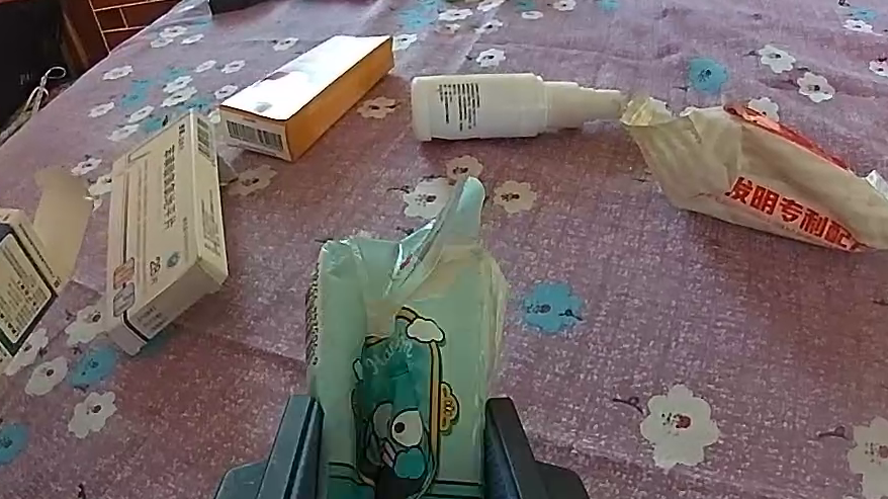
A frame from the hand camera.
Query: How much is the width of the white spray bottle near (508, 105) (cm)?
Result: 3.0
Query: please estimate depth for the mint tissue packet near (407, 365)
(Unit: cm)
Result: 11.0
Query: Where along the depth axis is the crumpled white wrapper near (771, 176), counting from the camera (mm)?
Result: 188
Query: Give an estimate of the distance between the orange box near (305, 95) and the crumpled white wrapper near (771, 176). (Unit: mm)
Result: 216
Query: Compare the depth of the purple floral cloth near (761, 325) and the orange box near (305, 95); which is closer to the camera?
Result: purple floral cloth
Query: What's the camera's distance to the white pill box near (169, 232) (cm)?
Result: 22.3
